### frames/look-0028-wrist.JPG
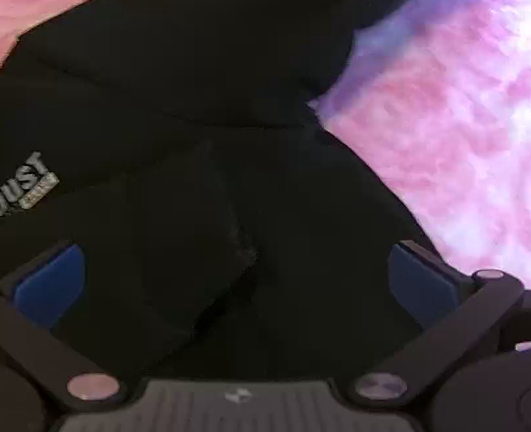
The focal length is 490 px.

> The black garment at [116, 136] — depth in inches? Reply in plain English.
The depth at the black garment at [116, 136] is 10 in.
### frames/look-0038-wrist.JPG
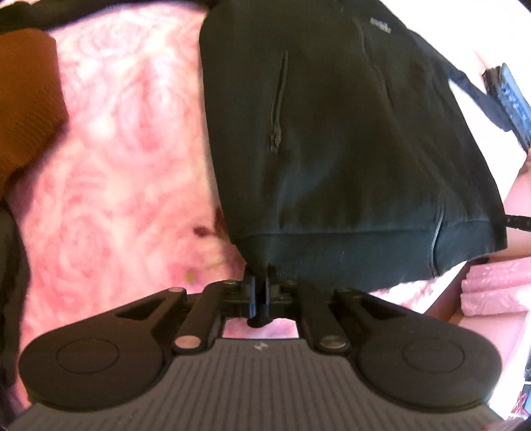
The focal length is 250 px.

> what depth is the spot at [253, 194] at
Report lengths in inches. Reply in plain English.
From the lens, the spot at [253, 194] is about 7 in away.
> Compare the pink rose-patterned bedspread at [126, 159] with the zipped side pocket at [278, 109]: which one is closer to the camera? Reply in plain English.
Looking at the pink rose-patterned bedspread at [126, 159] and the zipped side pocket at [278, 109], what sits nearer the lens is the pink rose-patterned bedspread.
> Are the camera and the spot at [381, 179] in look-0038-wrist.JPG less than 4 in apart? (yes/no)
no
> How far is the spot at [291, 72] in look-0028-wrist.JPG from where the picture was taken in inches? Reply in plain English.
Seen from the camera, the spot at [291, 72] in look-0028-wrist.JPG lies at a depth of 10 in.
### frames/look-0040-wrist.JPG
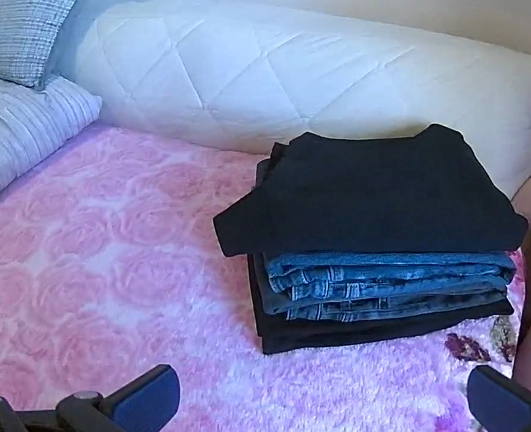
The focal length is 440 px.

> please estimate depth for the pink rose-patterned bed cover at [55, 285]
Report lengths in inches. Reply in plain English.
The pink rose-patterned bed cover at [55, 285] sits 26 in from the camera.
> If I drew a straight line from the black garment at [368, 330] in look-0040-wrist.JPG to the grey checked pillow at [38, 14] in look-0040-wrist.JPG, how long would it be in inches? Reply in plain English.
The grey checked pillow at [38, 14] in look-0040-wrist.JPG lies at a distance from the black garment at [368, 330] in look-0040-wrist.JPG of about 40 in.
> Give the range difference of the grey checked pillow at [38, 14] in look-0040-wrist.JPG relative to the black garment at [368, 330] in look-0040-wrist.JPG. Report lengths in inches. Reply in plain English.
From the viewpoint, the grey checked pillow at [38, 14] in look-0040-wrist.JPG is farther than the black garment at [368, 330] in look-0040-wrist.JPG by approximately 15 in.
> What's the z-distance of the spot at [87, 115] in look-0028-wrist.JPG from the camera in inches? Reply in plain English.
Measured from the camera, the spot at [87, 115] in look-0028-wrist.JPG is 10 in away.
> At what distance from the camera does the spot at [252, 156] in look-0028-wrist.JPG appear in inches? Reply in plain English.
The distance between the lens and the spot at [252, 156] in look-0028-wrist.JPG is 10 in.
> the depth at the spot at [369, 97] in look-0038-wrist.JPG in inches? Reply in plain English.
From the lens, the spot at [369, 97] in look-0038-wrist.JPG is about 10 in away.
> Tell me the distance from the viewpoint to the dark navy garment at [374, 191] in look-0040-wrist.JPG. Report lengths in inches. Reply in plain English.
The estimated depth of the dark navy garment at [374, 191] in look-0040-wrist.JPG from the camera is 22 in.
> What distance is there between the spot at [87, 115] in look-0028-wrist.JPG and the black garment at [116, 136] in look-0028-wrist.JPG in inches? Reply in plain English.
From the spot at [87, 115] in look-0028-wrist.JPG to the black garment at [116, 136] in look-0028-wrist.JPG it is 1 in.
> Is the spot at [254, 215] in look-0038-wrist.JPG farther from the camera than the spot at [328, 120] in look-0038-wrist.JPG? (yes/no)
no
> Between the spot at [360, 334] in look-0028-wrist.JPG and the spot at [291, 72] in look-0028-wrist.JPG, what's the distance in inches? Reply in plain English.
The spot at [360, 334] in look-0028-wrist.JPG and the spot at [291, 72] in look-0028-wrist.JPG are 6 in apart.
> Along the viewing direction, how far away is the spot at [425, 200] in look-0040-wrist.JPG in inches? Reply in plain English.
Seen from the camera, the spot at [425, 200] in look-0040-wrist.JPG lies at a depth of 22 in.
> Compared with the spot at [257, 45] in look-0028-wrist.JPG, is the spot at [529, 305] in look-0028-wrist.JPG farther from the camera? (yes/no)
no
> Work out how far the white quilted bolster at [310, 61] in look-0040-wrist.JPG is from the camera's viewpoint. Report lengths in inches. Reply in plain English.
The camera is separated from the white quilted bolster at [310, 61] in look-0040-wrist.JPG by 30 in.
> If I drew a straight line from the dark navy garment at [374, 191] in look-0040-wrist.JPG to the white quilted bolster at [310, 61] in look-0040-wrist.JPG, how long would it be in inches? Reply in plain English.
As the crow flies, the dark navy garment at [374, 191] in look-0040-wrist.JPG to the white quilted bolster at [310, 61] in look-0040-wrist.JPG is 13 in.
